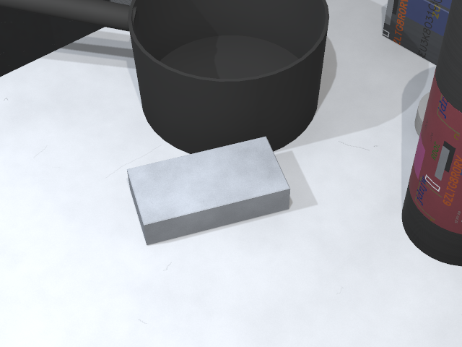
how far past the box at (208,189) is the pot at (216,54), depth-wise
Close to 141mm.

The spot at (280,123) — depth?
Its depth is about 699mm.

Give me the direct distance from the spot at (290,58) to the spot at (91,167).
Somewhere around 222mm.

Give the 3D distance separating the box at (208,189) and the spot at (171,199).
roughly 31mm

What's the depth to the spot at (411,181)?
About 635mm.

